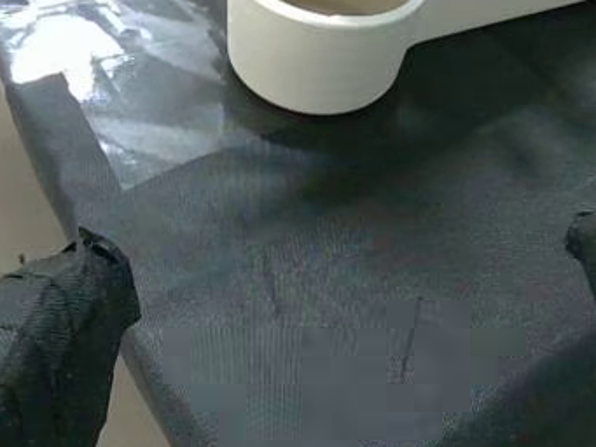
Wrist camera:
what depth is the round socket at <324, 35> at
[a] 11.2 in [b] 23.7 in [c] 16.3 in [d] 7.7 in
d

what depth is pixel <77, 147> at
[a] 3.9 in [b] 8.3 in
b

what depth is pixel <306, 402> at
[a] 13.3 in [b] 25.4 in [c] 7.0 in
c

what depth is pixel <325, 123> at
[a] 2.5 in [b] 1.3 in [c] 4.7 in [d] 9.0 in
d

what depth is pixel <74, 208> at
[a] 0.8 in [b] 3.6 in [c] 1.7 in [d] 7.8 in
d

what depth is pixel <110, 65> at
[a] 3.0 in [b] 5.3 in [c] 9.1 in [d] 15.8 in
c

